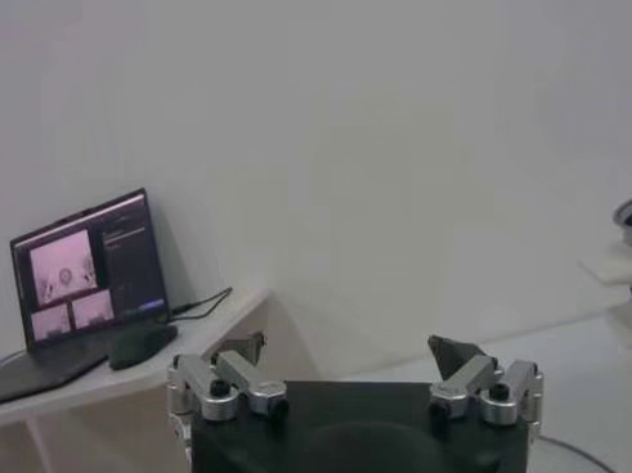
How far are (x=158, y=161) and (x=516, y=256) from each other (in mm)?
690

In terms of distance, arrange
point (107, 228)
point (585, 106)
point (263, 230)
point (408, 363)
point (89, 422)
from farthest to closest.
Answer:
point (89, 422) → point (107, 228) → point (263, 230) → point (408, 363) → point (585, 106)

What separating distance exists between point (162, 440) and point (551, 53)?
1045mm

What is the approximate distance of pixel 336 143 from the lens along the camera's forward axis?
29.47 inches

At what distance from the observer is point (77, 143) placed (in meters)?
0.897

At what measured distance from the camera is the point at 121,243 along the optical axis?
85.7 cm

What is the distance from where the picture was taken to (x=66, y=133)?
901 millimetres

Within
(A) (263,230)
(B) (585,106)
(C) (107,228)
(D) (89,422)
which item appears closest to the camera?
(B) (585,106)

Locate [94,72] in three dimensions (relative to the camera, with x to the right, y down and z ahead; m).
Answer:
(-0.444, -0.329, 0.862)

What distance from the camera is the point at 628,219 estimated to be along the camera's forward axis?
40.4 centimetres

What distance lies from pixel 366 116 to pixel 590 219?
1.310 feet

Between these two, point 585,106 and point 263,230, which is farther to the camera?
point 263,230

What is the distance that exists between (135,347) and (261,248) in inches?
12.25

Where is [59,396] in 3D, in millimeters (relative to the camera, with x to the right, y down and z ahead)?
(-321, 201, 537)

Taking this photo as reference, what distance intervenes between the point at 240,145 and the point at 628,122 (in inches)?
25.28

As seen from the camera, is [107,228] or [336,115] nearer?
[336,115]

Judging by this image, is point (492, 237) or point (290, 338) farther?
point (290, 338)

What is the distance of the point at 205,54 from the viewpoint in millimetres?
793

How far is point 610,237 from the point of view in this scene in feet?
2.124

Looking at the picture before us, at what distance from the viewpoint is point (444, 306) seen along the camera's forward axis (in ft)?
2.408

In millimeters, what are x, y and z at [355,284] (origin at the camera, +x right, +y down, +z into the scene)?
(73, 88, 773)

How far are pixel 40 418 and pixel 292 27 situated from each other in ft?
3.393

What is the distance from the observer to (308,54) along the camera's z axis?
2.428 feet
